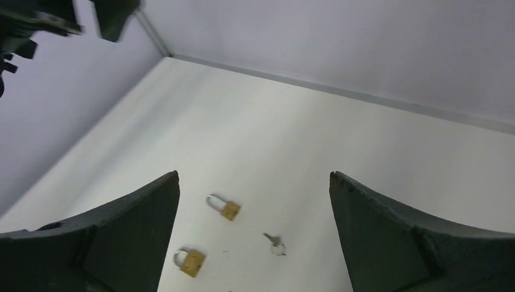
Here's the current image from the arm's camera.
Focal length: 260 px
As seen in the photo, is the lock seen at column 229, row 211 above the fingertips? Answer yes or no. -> no
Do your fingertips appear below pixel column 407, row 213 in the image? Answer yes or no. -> no
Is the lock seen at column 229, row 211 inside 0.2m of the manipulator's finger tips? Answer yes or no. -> no
